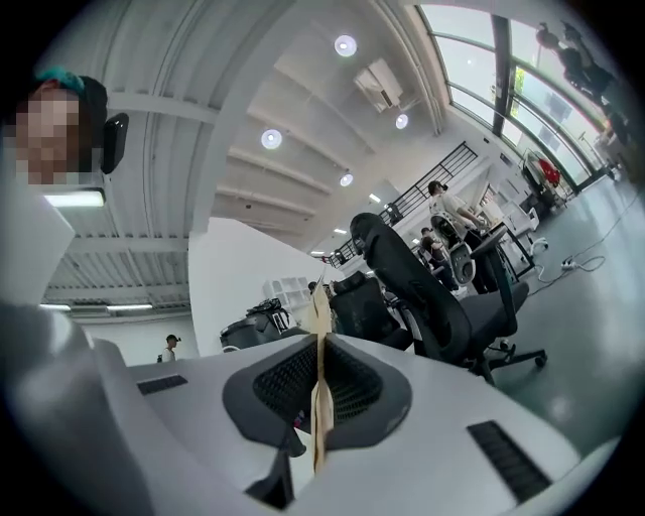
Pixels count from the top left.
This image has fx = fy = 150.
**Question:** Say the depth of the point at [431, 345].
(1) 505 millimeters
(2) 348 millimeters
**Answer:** (1) 505 millimeters

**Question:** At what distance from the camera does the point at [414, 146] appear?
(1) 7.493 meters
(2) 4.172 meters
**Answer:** (2) 4.172 meters

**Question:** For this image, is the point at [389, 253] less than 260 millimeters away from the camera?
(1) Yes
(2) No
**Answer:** (2) No

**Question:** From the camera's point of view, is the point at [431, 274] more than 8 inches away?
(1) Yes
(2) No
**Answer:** (1) Yes

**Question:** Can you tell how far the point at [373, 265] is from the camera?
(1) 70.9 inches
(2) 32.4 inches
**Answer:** (2) 32.4 inches

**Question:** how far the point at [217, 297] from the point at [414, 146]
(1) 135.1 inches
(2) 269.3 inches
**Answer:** (2) 269.3 inches

